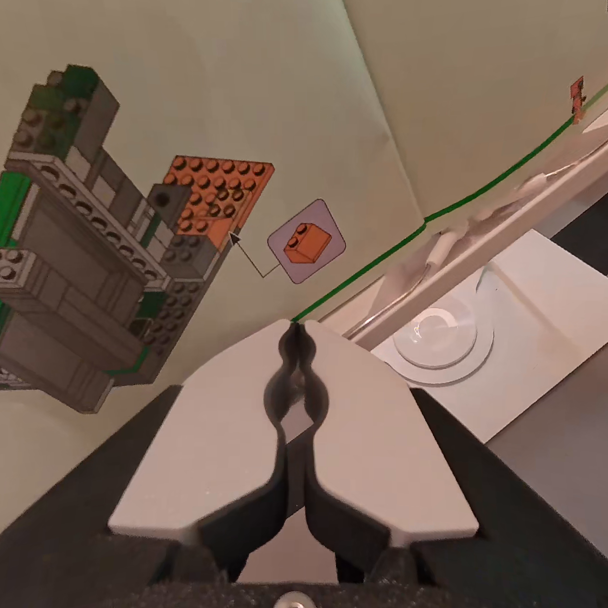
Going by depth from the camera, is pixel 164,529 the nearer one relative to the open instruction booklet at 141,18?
yes
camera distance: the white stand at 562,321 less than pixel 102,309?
no
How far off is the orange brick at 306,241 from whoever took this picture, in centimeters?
about 12cm
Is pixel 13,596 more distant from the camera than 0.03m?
yes
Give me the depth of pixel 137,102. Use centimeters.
about 9cm
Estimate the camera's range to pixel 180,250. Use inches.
about 4in
